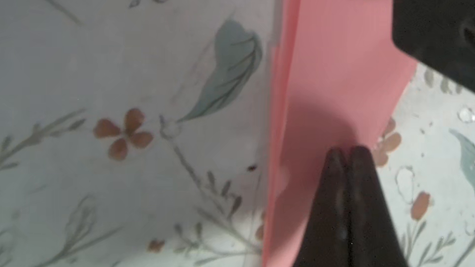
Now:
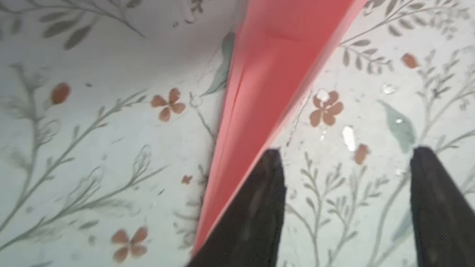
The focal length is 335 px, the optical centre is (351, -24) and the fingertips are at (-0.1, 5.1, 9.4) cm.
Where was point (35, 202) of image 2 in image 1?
out of view
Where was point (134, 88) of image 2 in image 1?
[64, 107]
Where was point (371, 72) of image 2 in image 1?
[445, 90]
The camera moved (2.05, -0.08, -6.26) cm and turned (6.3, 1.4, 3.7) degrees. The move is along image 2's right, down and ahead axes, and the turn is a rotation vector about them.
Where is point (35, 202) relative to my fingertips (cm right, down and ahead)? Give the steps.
Match in image 1: out of view, so can't triangulate
Depth ≈ 12.7 cm
Right of the camera ≈ -12.1 cm
Down from the camera ≈ 8.1 cm
From the fingertips = (right, down, depth) - fingertips = (-12.1, 8.1, 12.7) - (-0.1, 5.1, 9.4) = (-12.0, 3.0, 3.3) cm
Between the fingers? no
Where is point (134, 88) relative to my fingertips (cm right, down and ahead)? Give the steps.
Match in image 1: (64, 107)
Lens distortion: small
Without the rotation = (64, 107) rotated by (-6.3, -1.4, -3.7) degrees = (44, 176)
Disparity in x = 44 - 134 = -90 px
Pixels from centre = 44 - 351 = -307 px
Depth = (focal length * move right - pixels from centre * move ahead) / disparity = (335 * 2.05 - (-307) * (-6.26)) / (-90) = (686.75 - 1921.82) / (-90) = -1235.07 / (-90) = 13.7 cm
Right of the camera ≈ -8.9 cm
Down from the camera ≈ 4.3 cm
From the fingertips = (right, down, depth) - fingertips = (-8.9, 4.3, 13.7) - (-0.1, 5.1, 9.4) = (-8.8, -0.8, 4.3) cm
Between the fingers? no
